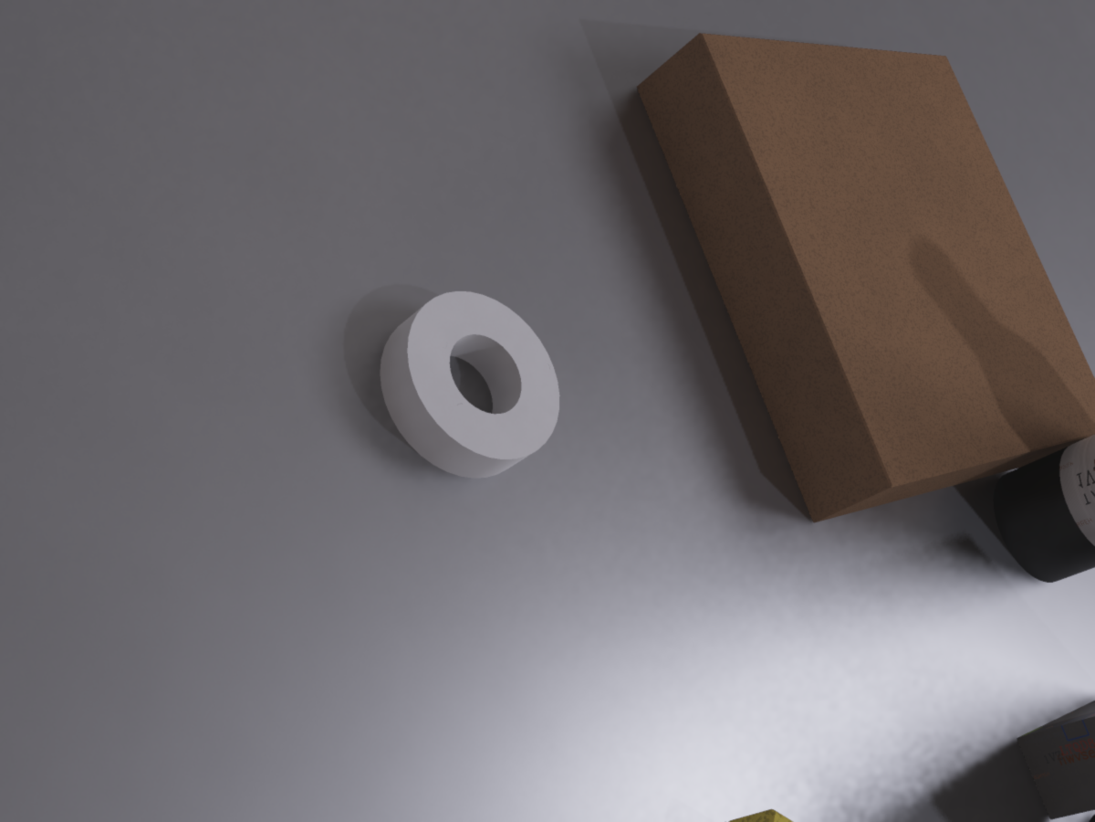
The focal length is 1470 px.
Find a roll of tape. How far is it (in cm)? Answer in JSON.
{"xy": [438, 401], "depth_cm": 52.0}
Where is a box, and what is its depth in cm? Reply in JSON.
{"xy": [869, 266], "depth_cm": 67.2}
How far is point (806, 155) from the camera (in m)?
0.676
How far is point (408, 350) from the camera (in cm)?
52.1
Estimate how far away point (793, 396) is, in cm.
64.9
